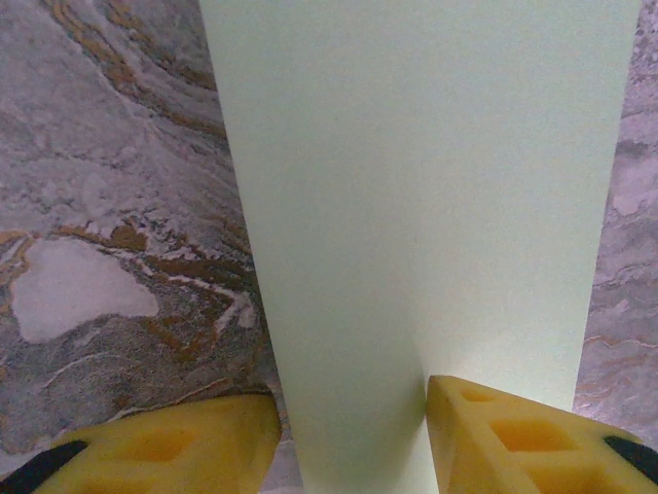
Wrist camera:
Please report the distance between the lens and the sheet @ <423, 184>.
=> 7.9 cm from the camera.
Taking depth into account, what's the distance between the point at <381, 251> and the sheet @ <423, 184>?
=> Approximately 1.5 cm.
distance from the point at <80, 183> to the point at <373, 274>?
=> Approximately 5.3 cm.
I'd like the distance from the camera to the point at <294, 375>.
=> Around 8.6 cm.
